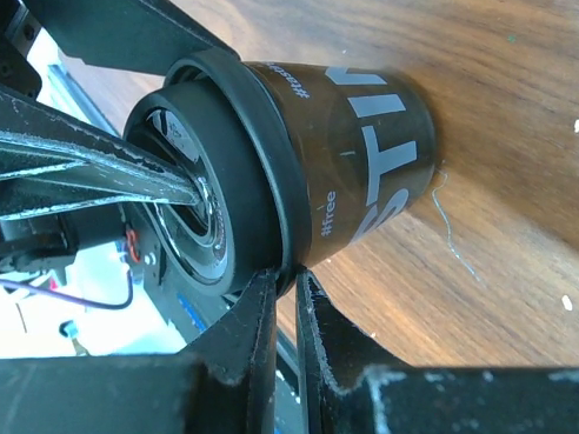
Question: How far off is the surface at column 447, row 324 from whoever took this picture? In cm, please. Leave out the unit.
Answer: 21.6

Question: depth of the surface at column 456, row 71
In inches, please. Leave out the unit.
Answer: 7.1

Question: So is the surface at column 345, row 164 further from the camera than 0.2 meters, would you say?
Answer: no

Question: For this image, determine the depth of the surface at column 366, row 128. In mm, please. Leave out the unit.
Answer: 155

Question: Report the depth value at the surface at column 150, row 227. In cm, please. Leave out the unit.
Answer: 47.3

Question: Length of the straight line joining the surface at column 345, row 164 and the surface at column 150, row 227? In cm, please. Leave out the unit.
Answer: 36.6

